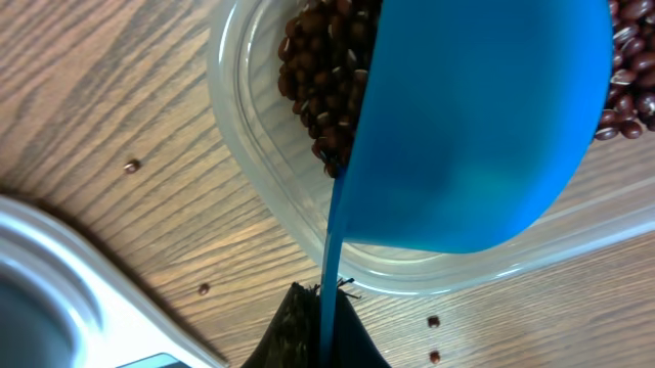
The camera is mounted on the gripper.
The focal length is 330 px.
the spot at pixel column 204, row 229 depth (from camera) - 199 millimeters.
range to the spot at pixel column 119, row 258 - 214 millimeters.
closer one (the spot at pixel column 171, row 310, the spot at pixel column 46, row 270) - The spot at pixel column 46, row 270.
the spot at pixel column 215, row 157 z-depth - 176 millimeters.
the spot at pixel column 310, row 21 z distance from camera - 113 millimeters.
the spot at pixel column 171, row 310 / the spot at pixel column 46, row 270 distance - 83 millimeters.
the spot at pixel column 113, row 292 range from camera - 201 millimeters.
